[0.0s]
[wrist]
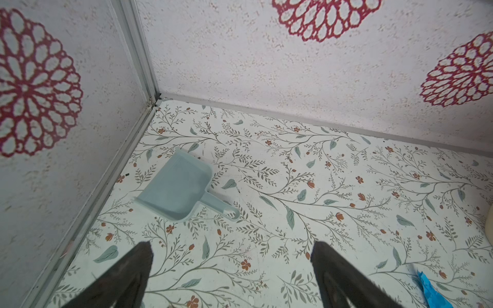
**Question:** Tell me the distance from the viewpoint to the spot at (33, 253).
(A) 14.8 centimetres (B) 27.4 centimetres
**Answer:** B

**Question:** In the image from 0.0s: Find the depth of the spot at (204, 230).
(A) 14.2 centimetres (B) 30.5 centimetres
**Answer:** B

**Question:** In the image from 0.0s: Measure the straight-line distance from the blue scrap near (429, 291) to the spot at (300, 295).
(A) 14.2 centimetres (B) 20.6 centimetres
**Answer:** B

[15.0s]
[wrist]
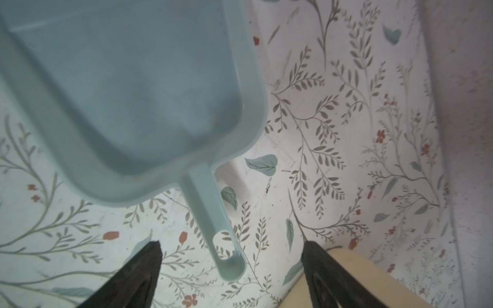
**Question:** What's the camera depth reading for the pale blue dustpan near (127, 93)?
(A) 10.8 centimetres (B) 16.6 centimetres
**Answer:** A

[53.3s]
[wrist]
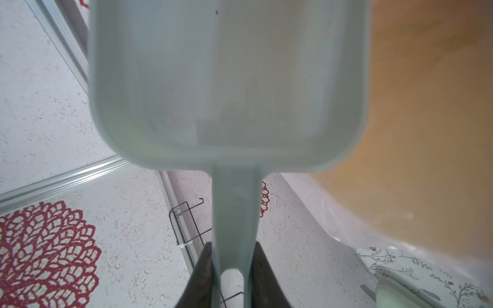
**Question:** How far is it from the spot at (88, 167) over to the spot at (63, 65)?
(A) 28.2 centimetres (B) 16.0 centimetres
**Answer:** A

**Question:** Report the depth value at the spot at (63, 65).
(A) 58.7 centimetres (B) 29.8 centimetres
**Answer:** B

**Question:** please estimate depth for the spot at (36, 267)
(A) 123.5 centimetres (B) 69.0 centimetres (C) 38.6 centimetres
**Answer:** C

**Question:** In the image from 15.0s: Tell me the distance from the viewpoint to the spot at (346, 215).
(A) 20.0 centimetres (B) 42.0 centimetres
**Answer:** A

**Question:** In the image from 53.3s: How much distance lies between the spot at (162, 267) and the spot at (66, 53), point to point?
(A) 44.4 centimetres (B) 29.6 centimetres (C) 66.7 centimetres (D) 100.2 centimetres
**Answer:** A

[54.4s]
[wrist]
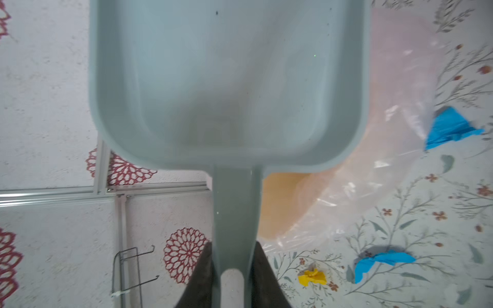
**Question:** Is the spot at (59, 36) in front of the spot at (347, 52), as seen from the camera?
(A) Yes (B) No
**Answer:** B

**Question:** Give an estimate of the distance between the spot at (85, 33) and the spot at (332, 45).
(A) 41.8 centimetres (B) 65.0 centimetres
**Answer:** A

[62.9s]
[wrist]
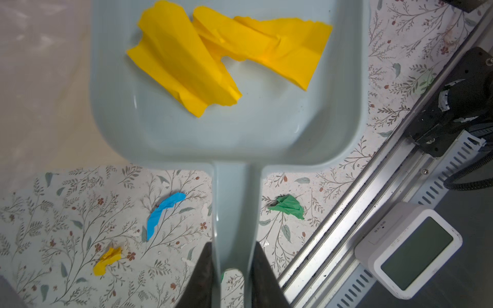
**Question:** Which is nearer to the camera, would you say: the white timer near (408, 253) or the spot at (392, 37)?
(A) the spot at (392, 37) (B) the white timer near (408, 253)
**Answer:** B

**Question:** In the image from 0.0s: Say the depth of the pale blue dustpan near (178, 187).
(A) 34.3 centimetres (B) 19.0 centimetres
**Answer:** A

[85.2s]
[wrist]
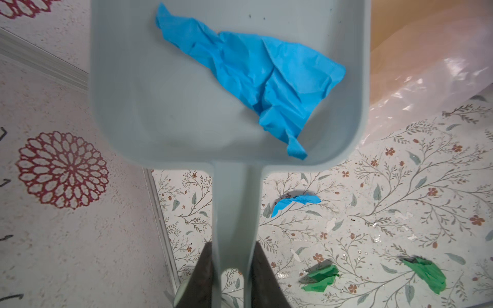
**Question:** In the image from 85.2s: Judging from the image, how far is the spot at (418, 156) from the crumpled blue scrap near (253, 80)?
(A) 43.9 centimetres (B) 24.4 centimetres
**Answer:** A

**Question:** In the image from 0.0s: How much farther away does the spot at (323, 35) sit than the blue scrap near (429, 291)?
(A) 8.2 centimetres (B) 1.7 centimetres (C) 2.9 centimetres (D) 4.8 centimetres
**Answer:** A

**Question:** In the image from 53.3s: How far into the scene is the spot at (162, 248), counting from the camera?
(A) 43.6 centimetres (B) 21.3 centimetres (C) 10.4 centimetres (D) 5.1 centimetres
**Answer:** A

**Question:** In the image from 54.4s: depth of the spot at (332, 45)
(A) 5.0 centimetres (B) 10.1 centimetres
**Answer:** B

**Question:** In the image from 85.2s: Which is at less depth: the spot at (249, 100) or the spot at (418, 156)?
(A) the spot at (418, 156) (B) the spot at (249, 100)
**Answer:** B

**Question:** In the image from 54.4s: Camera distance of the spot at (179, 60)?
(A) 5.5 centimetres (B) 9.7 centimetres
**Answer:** B

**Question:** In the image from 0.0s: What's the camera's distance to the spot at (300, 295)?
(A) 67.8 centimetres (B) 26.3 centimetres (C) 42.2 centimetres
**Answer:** B

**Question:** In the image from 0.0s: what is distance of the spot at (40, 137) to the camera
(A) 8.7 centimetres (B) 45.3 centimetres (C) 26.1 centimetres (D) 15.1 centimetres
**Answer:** C

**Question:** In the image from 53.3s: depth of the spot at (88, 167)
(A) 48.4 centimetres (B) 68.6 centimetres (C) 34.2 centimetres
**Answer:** A

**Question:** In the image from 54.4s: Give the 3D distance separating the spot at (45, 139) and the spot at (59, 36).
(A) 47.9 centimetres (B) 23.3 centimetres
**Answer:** B

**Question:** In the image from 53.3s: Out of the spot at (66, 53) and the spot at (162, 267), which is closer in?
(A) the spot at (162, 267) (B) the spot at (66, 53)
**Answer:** B

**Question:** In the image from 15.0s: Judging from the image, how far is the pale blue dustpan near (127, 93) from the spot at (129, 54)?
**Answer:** 2.1 centimetres.

